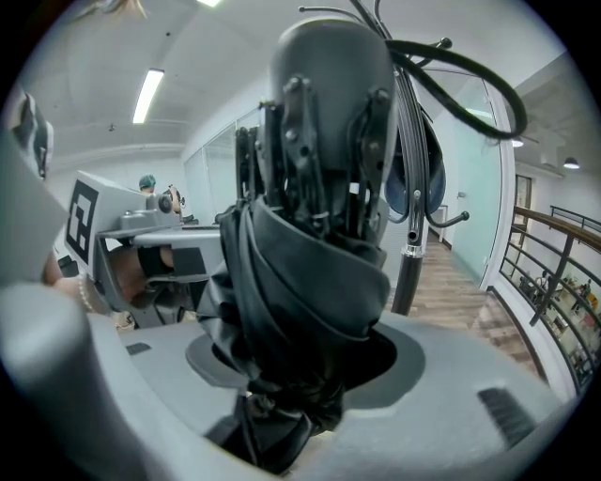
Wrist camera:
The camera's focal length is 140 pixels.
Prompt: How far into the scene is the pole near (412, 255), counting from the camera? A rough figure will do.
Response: I'd say 26 centimetres.

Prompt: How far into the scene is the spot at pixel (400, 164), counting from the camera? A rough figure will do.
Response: I'd say 27 centimetres.

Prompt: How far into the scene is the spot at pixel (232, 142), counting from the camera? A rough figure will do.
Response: I'd say 188 centimetres.

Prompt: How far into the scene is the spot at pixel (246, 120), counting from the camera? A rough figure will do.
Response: I'd say 163 centimetres.

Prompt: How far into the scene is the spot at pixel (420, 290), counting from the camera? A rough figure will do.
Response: I'd say 124 centimetres.

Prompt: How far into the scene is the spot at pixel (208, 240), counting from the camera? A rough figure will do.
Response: I'd say 8 centimetres.

